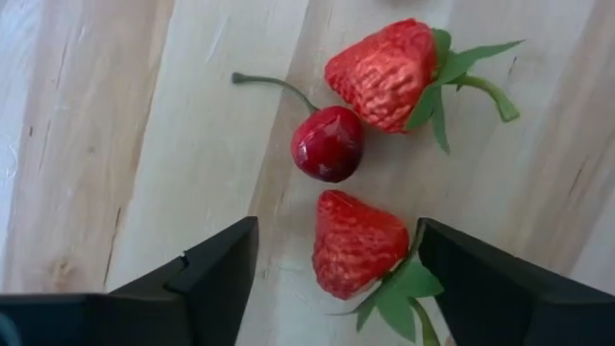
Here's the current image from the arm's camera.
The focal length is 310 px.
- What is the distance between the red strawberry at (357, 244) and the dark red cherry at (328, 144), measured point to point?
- around 1.3 in
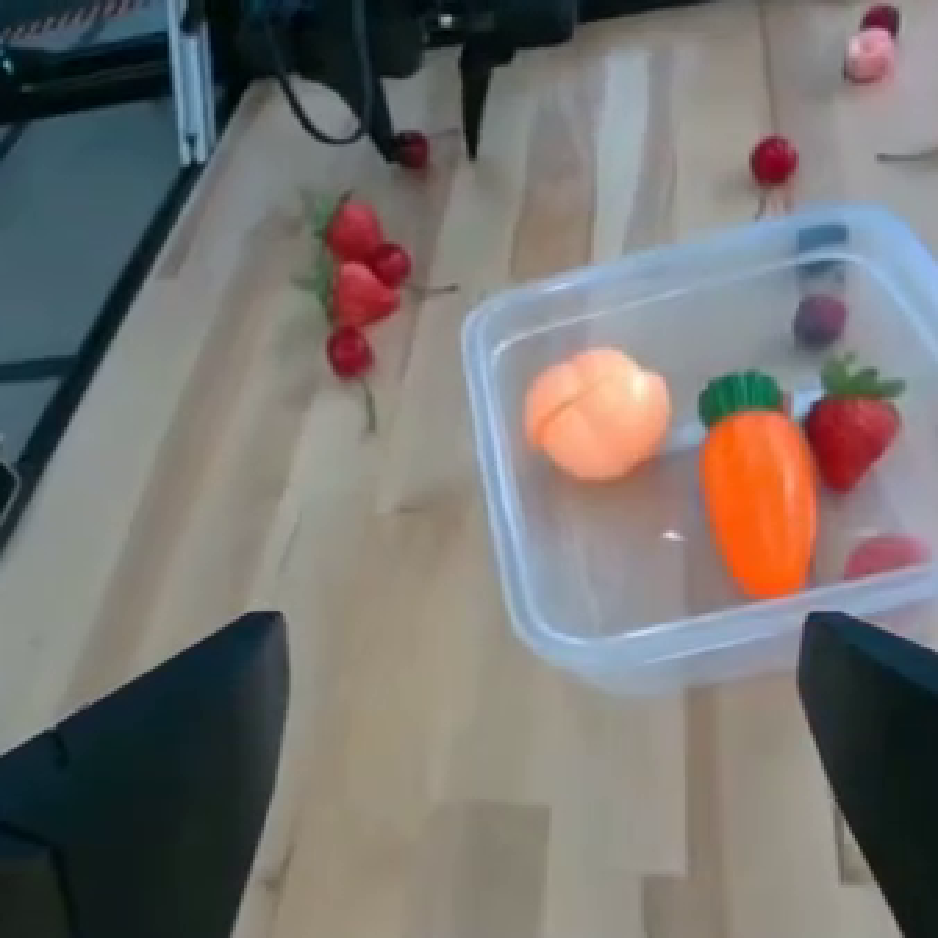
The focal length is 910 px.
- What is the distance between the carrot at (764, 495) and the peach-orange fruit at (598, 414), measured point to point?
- around 2.7 in
